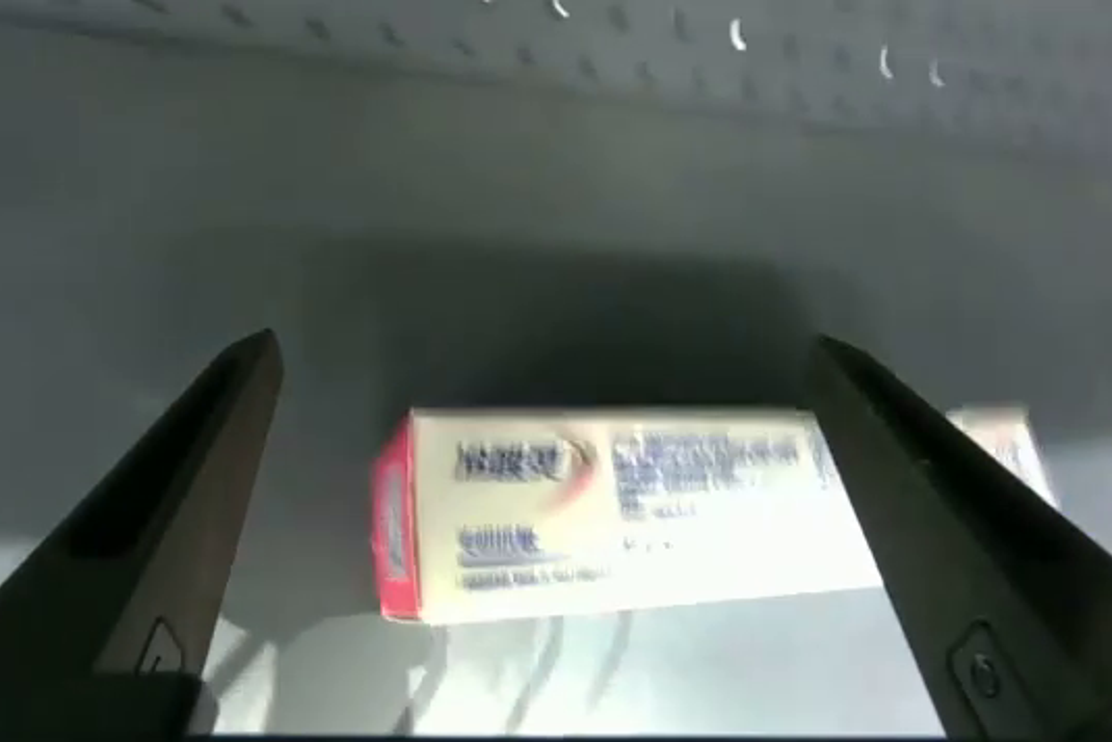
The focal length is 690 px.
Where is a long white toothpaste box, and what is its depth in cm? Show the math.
Position in the image: (576, 510)
Endpoints: (626, 412), (626, 607)
Size in the image = 607 - 412 = 195 px
Actual size ≈ 4.3 cm
Depth = focal length · actual size / size in the image = 690 · 4.3 / 195 = 15.2 cm
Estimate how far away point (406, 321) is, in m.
0.211
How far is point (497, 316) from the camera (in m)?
0.221
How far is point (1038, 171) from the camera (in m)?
0.339
